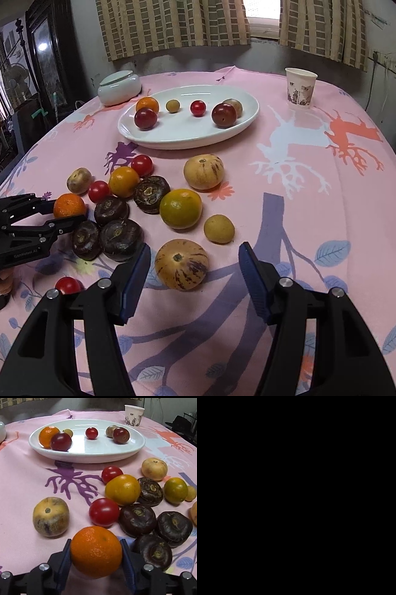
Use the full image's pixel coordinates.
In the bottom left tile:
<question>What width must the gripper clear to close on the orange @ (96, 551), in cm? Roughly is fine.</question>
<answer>Something like 4 cm.</answer>
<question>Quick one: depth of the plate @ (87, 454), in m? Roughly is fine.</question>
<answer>Roughly 0.18 m from the viewpoint.</answer>
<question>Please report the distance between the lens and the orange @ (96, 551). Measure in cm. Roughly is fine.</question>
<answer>The camera is 9 cm from the orange @ (96, 551).</answer>
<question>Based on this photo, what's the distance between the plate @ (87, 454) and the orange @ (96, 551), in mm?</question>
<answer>They're about 137 mm apart.</answer>
